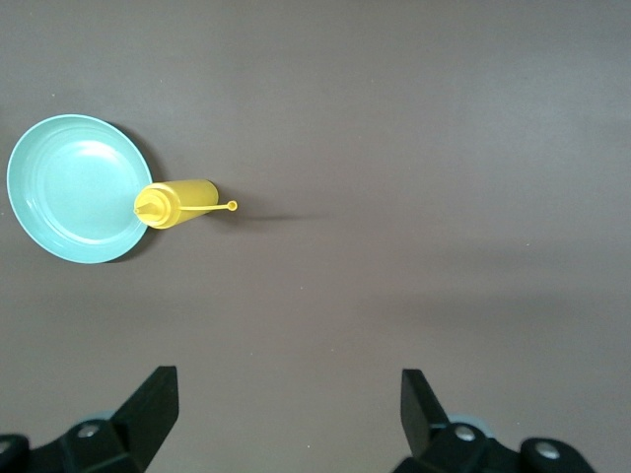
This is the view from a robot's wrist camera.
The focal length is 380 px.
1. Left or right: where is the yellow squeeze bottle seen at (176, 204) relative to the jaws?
left
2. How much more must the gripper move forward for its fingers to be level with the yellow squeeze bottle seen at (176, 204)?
about 0.240 meters
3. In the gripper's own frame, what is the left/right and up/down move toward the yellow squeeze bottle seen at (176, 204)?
0.133 meters left and 0.068 meters up
